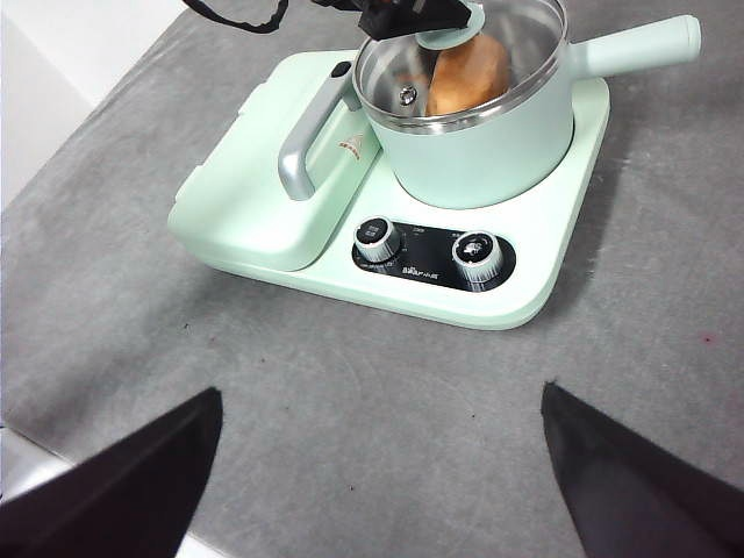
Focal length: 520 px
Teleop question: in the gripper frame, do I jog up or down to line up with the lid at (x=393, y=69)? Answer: up
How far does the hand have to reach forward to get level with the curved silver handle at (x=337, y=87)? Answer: 367 millimeters
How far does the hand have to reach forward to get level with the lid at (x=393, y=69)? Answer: 329 millimeters
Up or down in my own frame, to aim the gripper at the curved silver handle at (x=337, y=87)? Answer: up
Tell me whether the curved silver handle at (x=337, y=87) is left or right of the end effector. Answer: left
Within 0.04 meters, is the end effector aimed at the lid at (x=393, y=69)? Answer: no
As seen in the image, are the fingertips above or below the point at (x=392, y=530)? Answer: above
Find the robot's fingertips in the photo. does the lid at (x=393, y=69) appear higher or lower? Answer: higher
